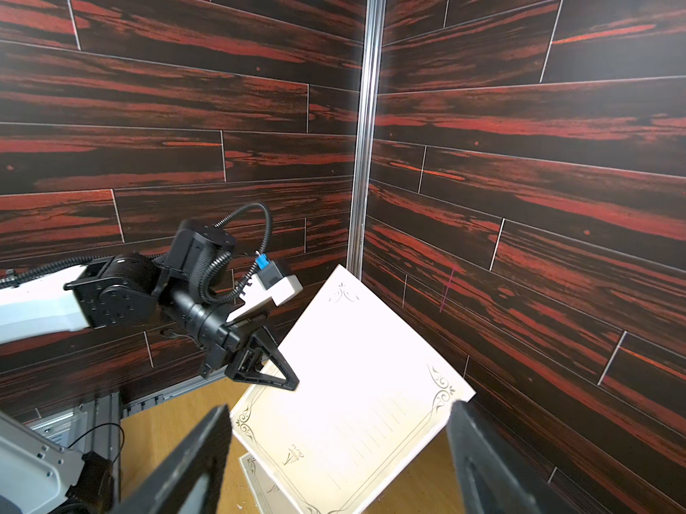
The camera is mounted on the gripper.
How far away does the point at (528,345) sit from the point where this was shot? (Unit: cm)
The camera is separated from the point at (528,345) by 59.8 cm.
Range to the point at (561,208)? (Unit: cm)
The point at (561,208) is at a depth of 51.0 cm.
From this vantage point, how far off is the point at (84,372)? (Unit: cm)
In camera coordinates, the point at (84,372) has a depth of 66.4 cm.
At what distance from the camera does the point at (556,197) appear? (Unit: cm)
Seen from the camera, the point at (556,197) lies at a depth of 51.5 cm.
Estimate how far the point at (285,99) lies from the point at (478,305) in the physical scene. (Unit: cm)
The direct distance between the point at (478,305) and the point at (285,99) works out to 65.6 cm.
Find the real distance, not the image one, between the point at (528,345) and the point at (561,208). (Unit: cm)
The distance separating the point at (528,345) and the point at (561,208) is roughly 26.0 cm.
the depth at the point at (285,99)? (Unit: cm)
By my estimate, the point at (285,99) is 70.8 cm from the camera.
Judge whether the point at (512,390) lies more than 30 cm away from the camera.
yes
